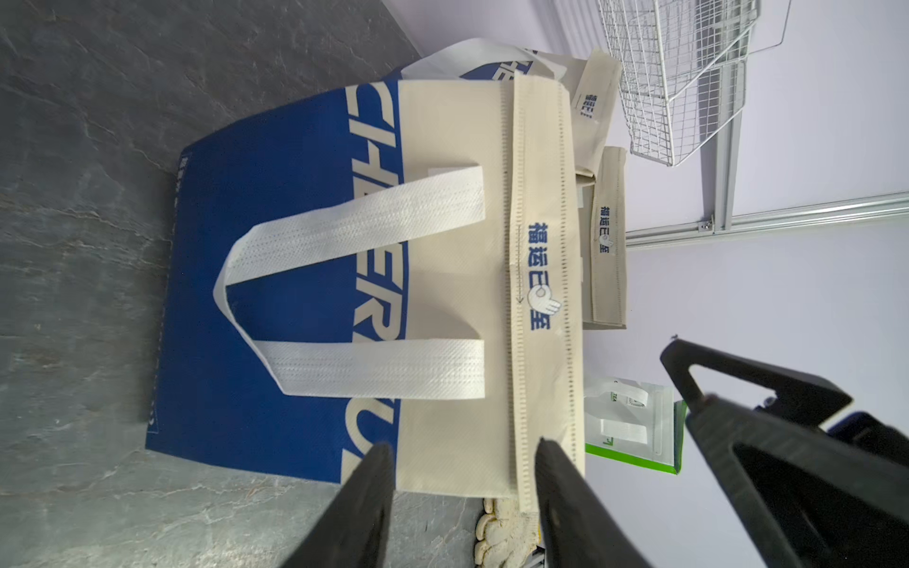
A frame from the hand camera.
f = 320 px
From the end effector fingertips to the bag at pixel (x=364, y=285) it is nine centimetres.
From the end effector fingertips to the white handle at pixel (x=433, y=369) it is five centimetres.
